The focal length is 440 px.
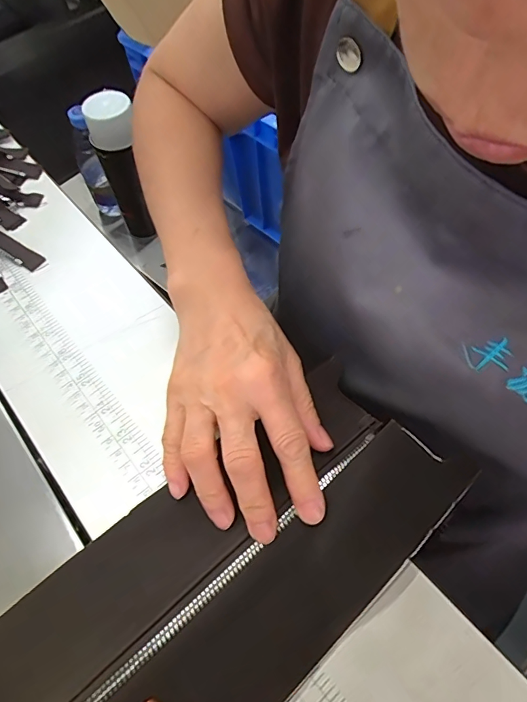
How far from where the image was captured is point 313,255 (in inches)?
10.42

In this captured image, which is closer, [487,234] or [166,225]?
[487,234]

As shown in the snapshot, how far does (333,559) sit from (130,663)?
0.106 meters

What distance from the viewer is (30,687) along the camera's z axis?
200 mm

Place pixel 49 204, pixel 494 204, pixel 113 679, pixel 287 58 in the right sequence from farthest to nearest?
pixel 49 204, pixel 287 58, pixel 113 679, pixel 494 204

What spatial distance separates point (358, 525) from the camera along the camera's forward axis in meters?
0.230

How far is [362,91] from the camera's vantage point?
21.6 centimetres

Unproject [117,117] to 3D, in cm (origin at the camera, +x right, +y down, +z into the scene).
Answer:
(-17.6, -28.2, 53.5)

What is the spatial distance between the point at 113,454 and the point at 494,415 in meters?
0.207

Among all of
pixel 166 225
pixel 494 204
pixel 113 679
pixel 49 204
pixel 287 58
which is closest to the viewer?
pixel 494 204

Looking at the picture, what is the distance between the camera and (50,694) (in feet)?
0.655

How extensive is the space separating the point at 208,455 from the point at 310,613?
0.090 m

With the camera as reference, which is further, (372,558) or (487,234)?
(372,558)

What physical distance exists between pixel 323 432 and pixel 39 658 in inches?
6.84

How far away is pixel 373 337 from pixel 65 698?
22.8 cm

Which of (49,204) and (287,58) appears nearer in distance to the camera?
(287,58)

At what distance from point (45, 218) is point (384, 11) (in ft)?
0.949

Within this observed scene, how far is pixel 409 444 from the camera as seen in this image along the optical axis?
24.9 centimetres

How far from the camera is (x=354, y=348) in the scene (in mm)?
269

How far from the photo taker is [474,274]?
0.206m

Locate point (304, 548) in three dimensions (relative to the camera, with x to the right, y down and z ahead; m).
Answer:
(0.021, 0.101, 0.227)

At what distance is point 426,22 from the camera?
8.5 centimetres

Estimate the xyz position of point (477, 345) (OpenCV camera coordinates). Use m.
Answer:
(0.100, -0.003, 0.208)
